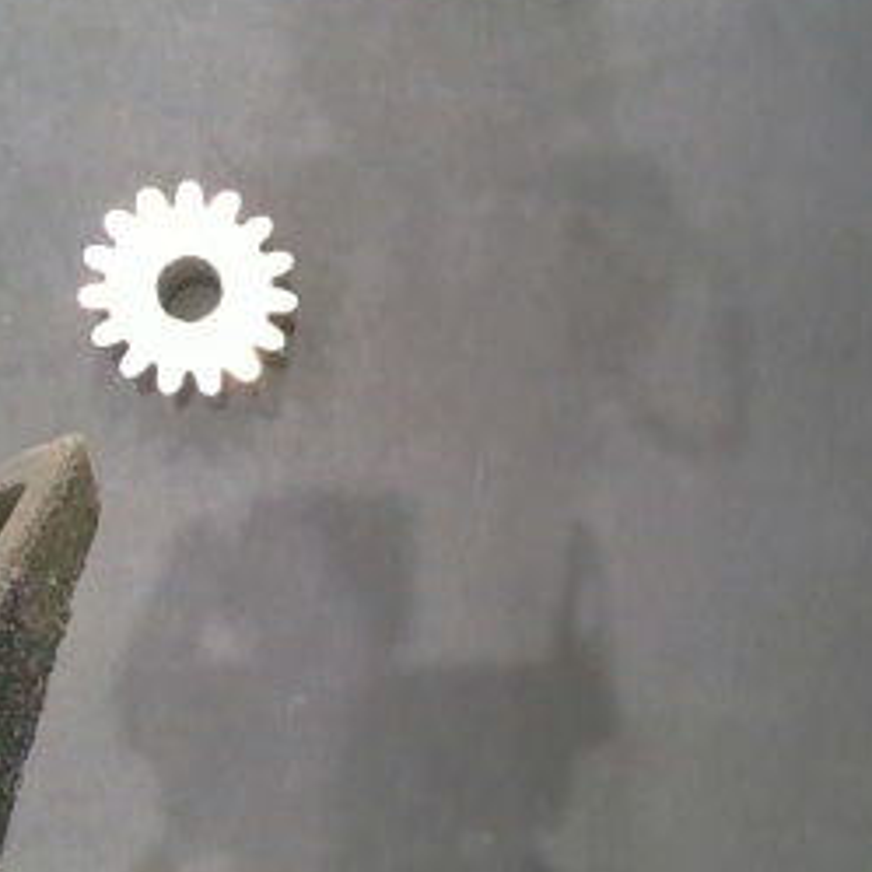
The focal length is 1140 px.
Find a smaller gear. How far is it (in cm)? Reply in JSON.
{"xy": [190, 299], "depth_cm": 28.1}
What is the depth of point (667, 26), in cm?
31.2
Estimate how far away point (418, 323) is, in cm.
30.6
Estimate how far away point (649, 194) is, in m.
0.313
